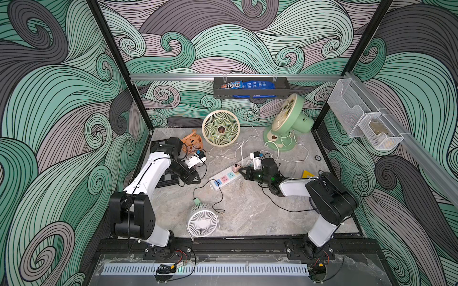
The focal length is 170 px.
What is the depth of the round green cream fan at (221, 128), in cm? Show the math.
Opposite edges: (208, 114), (234, 141)
Real size: about 22.9 cm
Apparent size = sqrt((234 - 208)^2 + (141 - 114)^2) = 37 px
Depth = focal length * real size / apparent size = 170 * 22.9 / 37 = 105.2 cm
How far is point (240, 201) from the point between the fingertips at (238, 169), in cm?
16.2
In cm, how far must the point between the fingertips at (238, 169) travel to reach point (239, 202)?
16.5
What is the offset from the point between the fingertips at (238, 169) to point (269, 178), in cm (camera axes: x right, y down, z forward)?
11.7, 0.6, -18.1
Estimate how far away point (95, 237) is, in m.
0.75
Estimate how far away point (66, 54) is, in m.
0.61
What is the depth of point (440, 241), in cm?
54.6
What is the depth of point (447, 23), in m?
0.53
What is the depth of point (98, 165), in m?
0.77
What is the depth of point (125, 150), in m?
0.97
